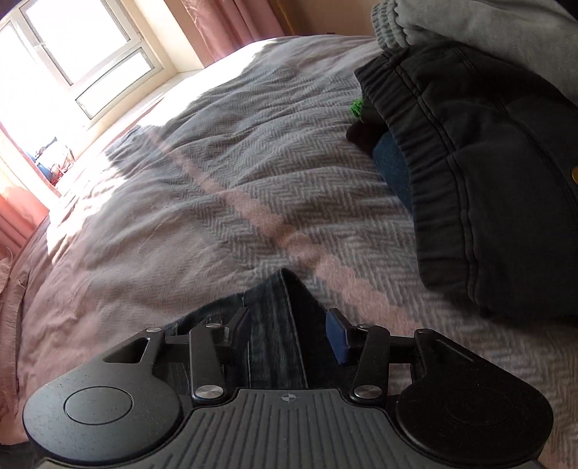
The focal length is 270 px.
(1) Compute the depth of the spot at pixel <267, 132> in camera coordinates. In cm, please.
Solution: around 40 cm
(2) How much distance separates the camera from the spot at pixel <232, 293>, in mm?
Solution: around 260 mm
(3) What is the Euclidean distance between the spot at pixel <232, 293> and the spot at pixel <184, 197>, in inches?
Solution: around 8 in
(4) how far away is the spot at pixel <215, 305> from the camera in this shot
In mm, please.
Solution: around 225 mm
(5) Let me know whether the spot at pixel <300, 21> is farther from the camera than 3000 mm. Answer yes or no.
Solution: no
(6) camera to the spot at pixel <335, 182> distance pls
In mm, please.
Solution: around 283 mm
